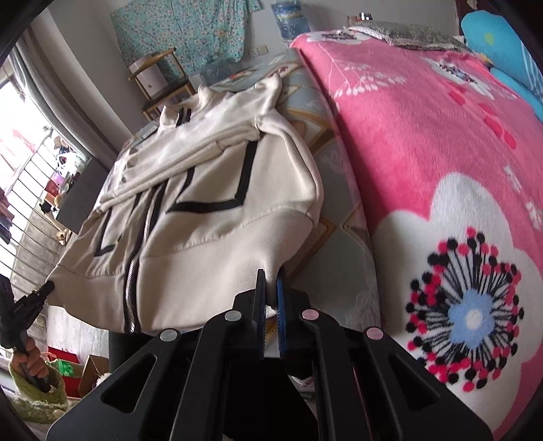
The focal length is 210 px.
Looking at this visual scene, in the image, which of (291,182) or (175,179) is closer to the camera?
(291,182)

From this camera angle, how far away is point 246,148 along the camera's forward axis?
28.2 cm

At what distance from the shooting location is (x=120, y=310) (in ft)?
0.685

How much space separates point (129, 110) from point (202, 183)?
184.6 cm

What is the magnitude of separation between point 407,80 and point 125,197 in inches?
22.61

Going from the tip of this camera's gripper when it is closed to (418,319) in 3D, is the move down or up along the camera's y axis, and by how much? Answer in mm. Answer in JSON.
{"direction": "down", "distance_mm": 42}

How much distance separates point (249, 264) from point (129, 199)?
0.321 meters

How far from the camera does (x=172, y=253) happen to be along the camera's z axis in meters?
0.219

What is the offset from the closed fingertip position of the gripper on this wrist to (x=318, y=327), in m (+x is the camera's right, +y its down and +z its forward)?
(0.017, 0.002, -0.059)

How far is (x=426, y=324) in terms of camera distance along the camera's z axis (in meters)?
0.120

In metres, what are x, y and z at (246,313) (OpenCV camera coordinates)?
(-0.009, 0.037, 0.082)

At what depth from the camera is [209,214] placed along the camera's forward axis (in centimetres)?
24.0

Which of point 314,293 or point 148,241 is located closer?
point 314,293

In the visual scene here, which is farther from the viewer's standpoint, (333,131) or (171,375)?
(333,131)

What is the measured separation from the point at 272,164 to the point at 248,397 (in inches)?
11.13

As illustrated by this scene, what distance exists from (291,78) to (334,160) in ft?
0.904

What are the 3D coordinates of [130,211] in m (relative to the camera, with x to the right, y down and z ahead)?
(-0.243, -0.023, 0.309)

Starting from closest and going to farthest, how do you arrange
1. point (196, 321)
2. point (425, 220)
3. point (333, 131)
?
1. point (425, 220)
2. point (196, 321)
3. point (333, 131)

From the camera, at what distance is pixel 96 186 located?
119.4cm

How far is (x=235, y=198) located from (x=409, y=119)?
0.237 metres

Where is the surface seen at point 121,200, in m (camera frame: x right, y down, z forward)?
(-0.292, -0.049, 0.339)

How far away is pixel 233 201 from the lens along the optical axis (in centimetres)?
24.0

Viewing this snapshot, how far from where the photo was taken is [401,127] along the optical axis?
0.188 meters

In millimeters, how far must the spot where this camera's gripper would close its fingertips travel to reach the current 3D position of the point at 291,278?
40

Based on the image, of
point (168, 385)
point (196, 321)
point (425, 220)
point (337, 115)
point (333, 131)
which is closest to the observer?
point (168, 385)

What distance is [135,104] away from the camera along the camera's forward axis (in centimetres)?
139.3

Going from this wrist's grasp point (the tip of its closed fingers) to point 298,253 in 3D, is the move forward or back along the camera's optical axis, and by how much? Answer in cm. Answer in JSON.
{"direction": "forward", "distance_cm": 4.3}
